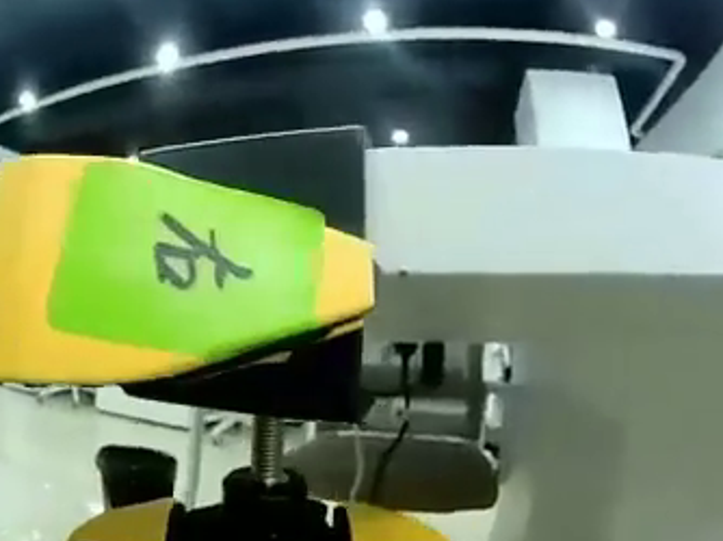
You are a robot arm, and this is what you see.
Q: Could you estimate how far the fixture located at (275, 169) is from the camera?
A: 3.4 in.
Q: Could you estimate how far the black knob located at (265, 535) is from the camera?
A: 3.4 in.
Q: Could you estimate how far the surface at (485, 189) is from the camera?
A: 3.2 in.
Q: Could you estimate how far the surface at (421, 533) is from the camera?
A: 3.4 in.
Q: Could you estimate how far the surface at (429, 494) is from the camera?
A: 32.9 in.
Q: Could you estimate how far the surface at (615, 135) is from the camera?
A: 113.9 in.
Q: In this picture, how far from the camera is the surface at (159, 483)?
A: 45.2 in.
